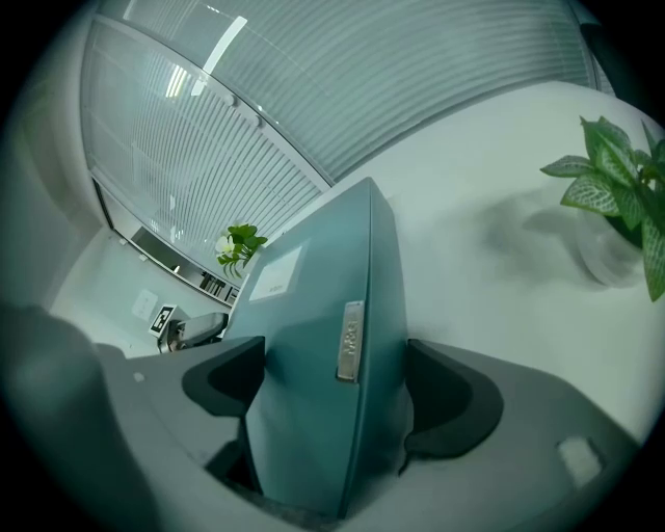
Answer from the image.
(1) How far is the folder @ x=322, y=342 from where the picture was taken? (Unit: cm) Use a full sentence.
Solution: The folder @ x=322, y=342 is at a depth of 6.8 cm.
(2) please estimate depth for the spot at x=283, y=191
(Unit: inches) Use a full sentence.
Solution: The z-distance from the camera to the spot at x=283, y=191 is 19.2 in.
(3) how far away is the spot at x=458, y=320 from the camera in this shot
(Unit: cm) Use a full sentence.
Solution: The estimated depth of the spot at x=458, y=320 from the camera is 8.8 cm.
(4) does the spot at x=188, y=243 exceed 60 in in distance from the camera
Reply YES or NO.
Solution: NO
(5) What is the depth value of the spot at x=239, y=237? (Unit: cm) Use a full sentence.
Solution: The spot at x=239, y=237 appears at a camera distance of 29.7 cm.
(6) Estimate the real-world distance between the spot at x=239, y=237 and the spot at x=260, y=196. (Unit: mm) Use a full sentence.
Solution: The actual distance between the spot at x=239, y=237 and the spot at x=260, y=196 is close to 289 mm.
